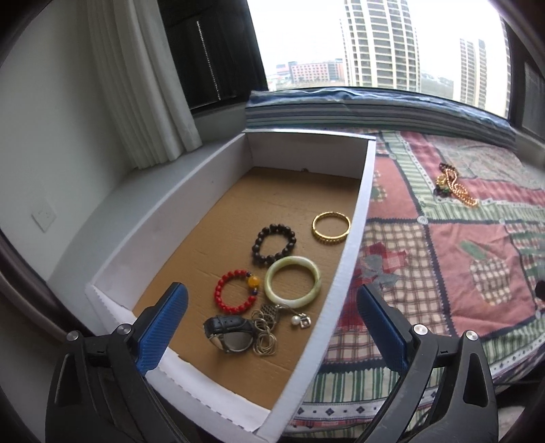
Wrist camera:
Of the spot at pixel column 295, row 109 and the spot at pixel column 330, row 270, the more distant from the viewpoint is the spot at pixel column 295, row 109.
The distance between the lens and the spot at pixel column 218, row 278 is 0.31 m.
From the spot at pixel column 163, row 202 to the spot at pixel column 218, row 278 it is 0.16 m.
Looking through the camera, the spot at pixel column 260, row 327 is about 0.24 m away.
